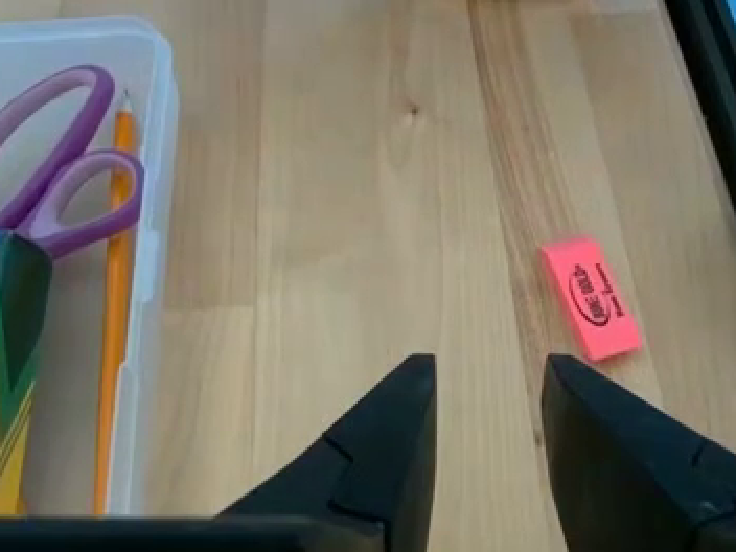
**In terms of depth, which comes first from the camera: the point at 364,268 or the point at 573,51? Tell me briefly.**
The point at 364,268 is closer.

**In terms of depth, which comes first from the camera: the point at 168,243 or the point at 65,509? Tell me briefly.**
The point at 65,509 is closer.

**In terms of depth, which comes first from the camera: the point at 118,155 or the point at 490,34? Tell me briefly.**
The point at 118,155 is closer.

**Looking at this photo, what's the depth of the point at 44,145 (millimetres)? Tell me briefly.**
Looks like 280 mm.

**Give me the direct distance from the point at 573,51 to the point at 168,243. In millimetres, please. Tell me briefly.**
194 mm

